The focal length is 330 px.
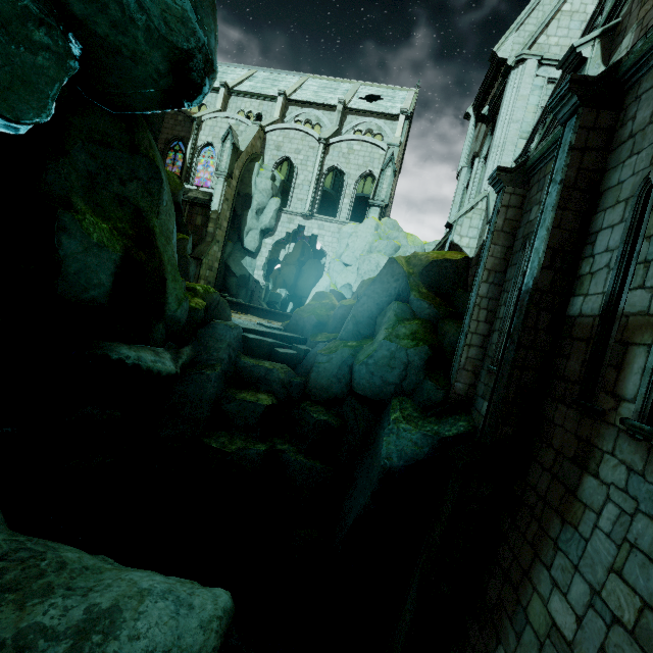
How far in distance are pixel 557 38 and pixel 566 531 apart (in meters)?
17.5

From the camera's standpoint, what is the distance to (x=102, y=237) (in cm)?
691

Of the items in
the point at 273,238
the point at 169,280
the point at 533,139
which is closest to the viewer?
the point at 169,280

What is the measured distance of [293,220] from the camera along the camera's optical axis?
28.3 meters

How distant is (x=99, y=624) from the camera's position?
3406 mm

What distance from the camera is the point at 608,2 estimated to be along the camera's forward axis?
842cm

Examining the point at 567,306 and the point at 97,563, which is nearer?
the point at 97,563

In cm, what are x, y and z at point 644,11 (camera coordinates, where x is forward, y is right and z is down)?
(693, 675, -668)

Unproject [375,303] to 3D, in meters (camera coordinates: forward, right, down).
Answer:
(11.38, 1.72, -0.80)

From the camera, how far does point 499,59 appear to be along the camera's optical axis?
16.2 m

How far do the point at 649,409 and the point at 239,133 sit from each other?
109 ft

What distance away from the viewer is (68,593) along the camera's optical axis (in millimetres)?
3717

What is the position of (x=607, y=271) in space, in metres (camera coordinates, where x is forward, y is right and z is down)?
(4.55, 3.92, -0.76)

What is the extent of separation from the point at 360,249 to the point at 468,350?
14.6 meters

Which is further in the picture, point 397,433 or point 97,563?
point 397,433

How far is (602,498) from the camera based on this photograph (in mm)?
3705

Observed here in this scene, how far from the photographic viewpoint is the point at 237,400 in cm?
962

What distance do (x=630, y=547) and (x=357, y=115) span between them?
35.5 metres

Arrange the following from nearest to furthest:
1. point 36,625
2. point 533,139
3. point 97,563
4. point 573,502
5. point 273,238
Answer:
point 36,625 < point 573,502 < point 97,563 < point 533,139 < point 273,238

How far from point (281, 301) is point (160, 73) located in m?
35.2

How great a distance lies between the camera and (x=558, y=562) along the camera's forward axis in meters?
3.97

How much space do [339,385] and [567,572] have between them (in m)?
7.01

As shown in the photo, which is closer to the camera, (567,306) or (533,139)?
(567,306)
